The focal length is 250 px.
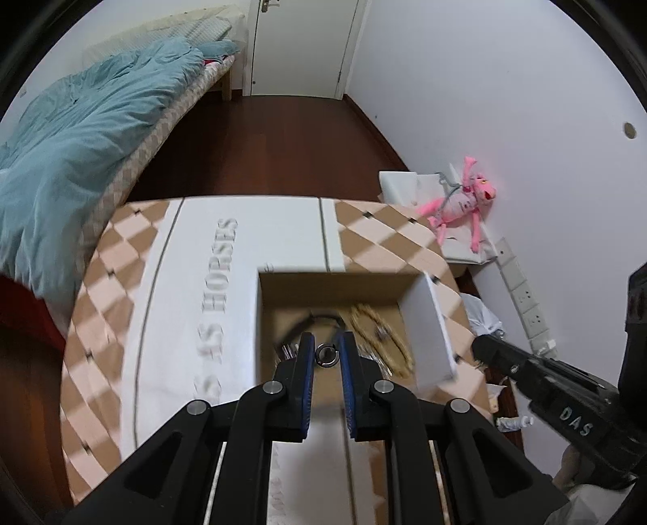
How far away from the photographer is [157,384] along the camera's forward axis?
200 millimetres

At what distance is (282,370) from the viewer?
0.096 meters

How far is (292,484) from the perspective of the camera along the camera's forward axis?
175mm

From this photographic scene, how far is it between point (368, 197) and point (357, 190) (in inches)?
2.71

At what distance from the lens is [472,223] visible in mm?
769

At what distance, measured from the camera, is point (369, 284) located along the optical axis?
0.850ft

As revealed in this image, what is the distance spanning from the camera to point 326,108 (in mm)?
1759

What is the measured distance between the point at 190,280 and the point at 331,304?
17.6 cm

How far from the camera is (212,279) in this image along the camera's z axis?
28.1 cm

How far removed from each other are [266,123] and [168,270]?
1556 millimetres

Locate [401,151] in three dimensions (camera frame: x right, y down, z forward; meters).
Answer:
(0.444, -0.707, 1.257)

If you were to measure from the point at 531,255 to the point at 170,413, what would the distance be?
91.4cm

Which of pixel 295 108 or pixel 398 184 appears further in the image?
pixel 295 108

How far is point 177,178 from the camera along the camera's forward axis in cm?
100.1

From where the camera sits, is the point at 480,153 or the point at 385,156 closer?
the point at 480,153

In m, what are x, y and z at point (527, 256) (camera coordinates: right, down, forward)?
(0.641, -0.056, 0.590)

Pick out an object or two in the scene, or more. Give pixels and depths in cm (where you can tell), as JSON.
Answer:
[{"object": "floor", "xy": [282, 145], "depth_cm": 128.1}, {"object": "blue duvet", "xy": [81, 133]}, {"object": "small silver ring", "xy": [325, 354]}, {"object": "white door", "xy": [299, 44]}, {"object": "white printed panel", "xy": [227, 258], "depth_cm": 30.1}, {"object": "table", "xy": [380, 238], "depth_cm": 36.6}]

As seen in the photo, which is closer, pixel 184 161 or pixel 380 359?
pixel 380 359
